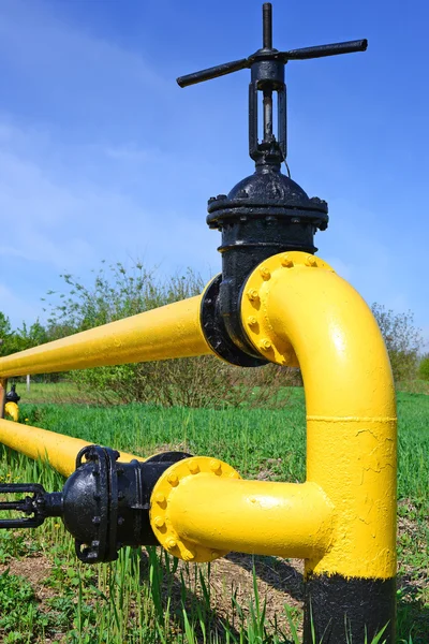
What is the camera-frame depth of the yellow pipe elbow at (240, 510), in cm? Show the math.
Edge pixels: (149, 511), (333, 511)
Real span across the line of sight ≈ 32.2 cm
Apparent span = 333 - 149 = 184 px
Focal length ≈ 730 px
Distance = focal length × real span / apparent span = 730 × 32.2 / 184 = 127.8 cm
